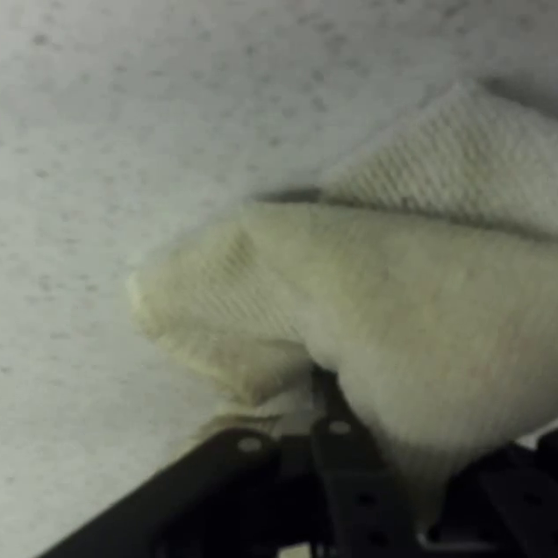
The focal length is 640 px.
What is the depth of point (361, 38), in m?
0.129
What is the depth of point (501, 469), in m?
0.107
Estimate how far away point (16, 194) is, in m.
0.145
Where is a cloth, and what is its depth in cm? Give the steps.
Location: (460, 279)
Edges: (334, 168), (522, 434)
Span in the image = √((522 − 334)² + (434 − 168)²) = 326 px
Physical span ≈ 6.8 cm
Depth = focal length × physical span / span in the image = 640 × 6.8 / 326 = 13.3 cm
